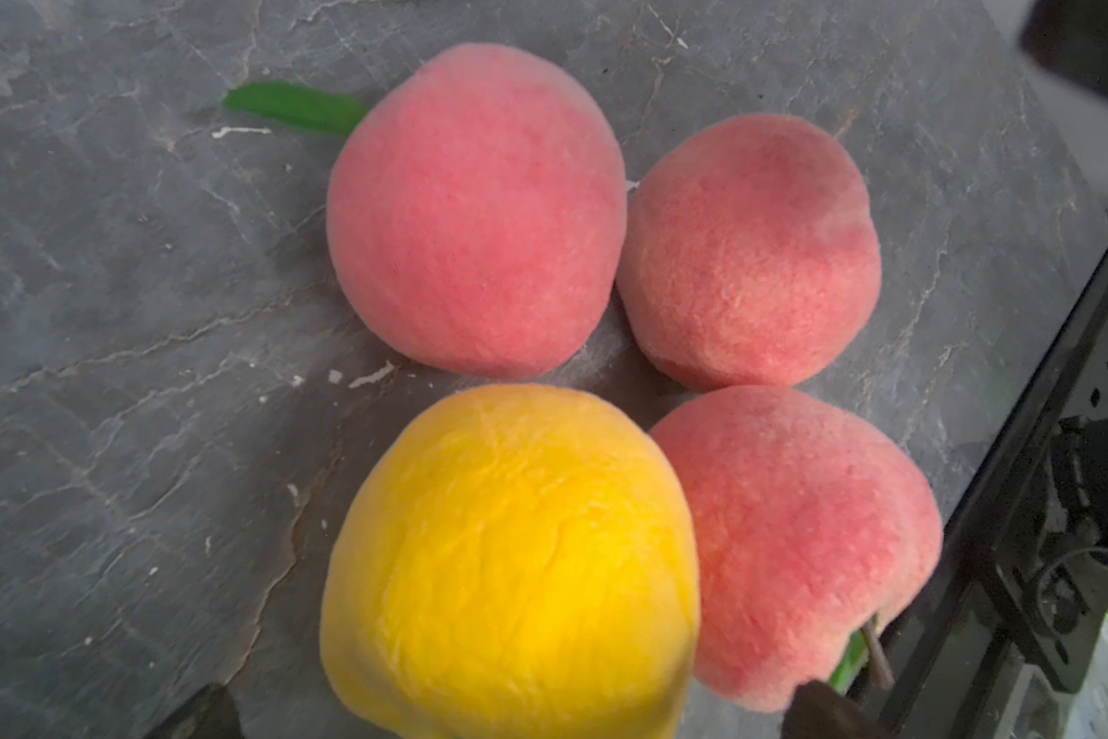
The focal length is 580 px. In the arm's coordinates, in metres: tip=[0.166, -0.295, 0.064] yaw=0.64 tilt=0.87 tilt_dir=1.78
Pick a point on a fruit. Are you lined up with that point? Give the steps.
Fruit: at (511, 580)
Spot straight below the gripper: (510, 707)
Error right in the picture ≈ -0.006 m
Error up in the picture ≈ 0.018 m
Picture right, in the arm's axes = (cos(yaw), sin(yaw)) = (cos(0.64), sin(0.64)) = (0.802, 0.597)
Picture up, in the arm's axes = (-sin(yaw), cos(yaw)) = (-0.597, 0.802)
Move = error right · picture right + error up · picture up = -0.006 · (0.802, 0.597) + 0.018 · (-0.597, 0.802) = (-0.016, 0.011) m
New position = tip + move = (0.166, -0.295) + (-0.016, 0.011) = (0.150, -0.284) m
Distance to move = √((-0.016)² + 0.011²) = 0.019 m
Lined up (within 0.02 m)? 0.019 < 0.02, so yes
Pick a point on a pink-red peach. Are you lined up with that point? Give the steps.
Pink-red peach: at (477, 201)
Spot straight below the gripper: (510, 707)
Error right in the picture ≈ -0.009 m
Error up in the picture ≈ 0.084 m
Picture right, in the arm's axes = (cos(yaw), sin(yaw)) = (cos(0.64), sin(0.64)) = (0.802, 0.597)
Picture up, in the arm's axes = (-sin(yaw), cos(yaw)) = (-0.597, 0.802)
Move = error right · picture right + error up · picture up = -0.009 · (0.802, 0.597) + 0.084 · (-0.597, 0.802) = (-0.057, 0.062) m
New position = tip + move = (0.166, -0.295) + (-0.057, 0.062) = (0.109, -0.233) m
Distance to move = √((-0.057)² + 0.062²) = 0.084 m
Lined up (within 0.02 m)? 0.084 ≥ 0.02, so no
